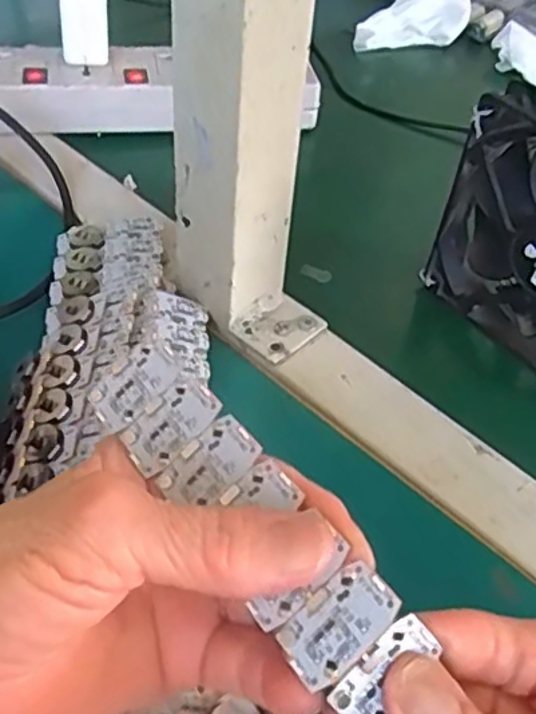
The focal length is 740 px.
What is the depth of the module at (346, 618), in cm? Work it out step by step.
Endpoints: (382, 580), (293, 671)
True size ≈ 3.1 cm
Size in the image = √((382 - 293)² + (671 - 580)²) = 127 px
Depth = focal length × true size / size in the image = 740 × 3.1 / 127 = 18.1 cm
